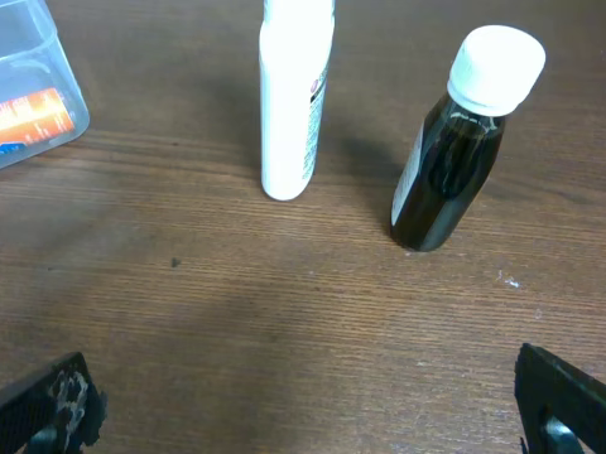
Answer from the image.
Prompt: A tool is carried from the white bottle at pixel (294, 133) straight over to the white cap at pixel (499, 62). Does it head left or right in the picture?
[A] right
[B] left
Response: A

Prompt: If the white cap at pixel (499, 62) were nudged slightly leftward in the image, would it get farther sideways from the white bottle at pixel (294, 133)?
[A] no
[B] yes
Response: A

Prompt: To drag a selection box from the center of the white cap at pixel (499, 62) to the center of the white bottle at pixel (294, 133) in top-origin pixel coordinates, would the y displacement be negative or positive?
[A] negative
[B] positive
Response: B

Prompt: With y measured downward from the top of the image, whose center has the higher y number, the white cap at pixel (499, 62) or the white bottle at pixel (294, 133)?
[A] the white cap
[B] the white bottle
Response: B

